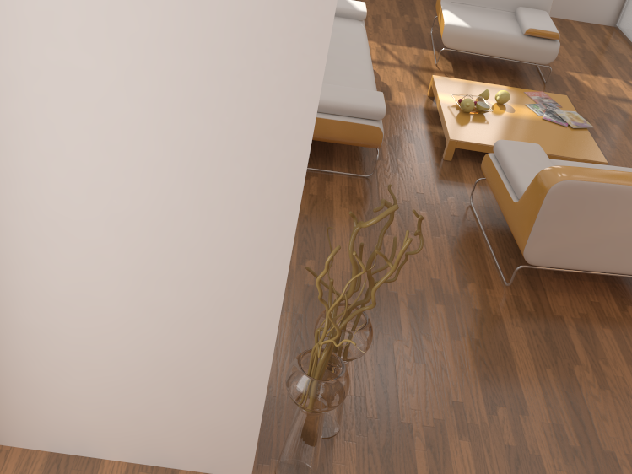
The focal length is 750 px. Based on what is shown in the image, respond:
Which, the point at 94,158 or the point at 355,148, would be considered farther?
the point at 355,148

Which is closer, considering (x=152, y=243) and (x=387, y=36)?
(x=152, y=243)

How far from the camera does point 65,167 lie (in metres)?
1.88

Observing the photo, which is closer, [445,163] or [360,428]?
[360,428]

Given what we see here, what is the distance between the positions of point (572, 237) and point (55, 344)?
2.39 meters

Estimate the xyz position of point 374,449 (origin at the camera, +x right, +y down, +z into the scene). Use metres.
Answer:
(0.21, 0.78, 2.78)

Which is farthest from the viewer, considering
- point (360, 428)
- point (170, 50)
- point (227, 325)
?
point (360, 428)

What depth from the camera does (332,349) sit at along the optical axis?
232 centimetres

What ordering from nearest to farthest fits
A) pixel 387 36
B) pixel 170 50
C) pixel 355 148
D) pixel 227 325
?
pixel 170 50
pixel 227 325
pixel 355 148
pixel 387 36

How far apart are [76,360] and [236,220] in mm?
746

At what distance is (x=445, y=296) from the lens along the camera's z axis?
11.8 feet

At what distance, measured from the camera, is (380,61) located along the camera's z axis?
19.5 ft

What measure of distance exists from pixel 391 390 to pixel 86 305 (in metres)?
1.38

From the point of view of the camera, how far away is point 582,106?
5.82 meters

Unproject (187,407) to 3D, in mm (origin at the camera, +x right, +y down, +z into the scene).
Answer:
(-411, 547, 2386)

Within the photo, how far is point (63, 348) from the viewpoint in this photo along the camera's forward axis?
2248 millimetres

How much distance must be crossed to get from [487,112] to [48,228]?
369 centimetres

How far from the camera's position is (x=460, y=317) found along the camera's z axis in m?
3.49

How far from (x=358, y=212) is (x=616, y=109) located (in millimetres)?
2886

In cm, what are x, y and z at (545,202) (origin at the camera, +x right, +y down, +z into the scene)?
(103, -15, 342)

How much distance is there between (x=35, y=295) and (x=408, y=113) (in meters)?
3.57

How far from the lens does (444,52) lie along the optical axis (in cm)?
633

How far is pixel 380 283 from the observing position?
2.17m
